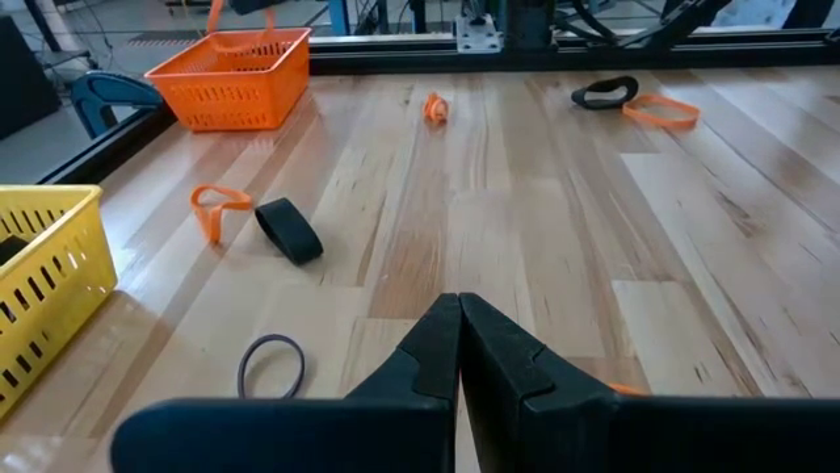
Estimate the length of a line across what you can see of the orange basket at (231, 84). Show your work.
True span ~ 14.7 cm
Edge pixels: (153, 83), (307, 77)
Apparent span = sqrt((307 - 153)**2 + (83 - 77)**2) = 154 px
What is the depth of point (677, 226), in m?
0.26
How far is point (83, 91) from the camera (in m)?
0.40
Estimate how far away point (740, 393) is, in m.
0.17
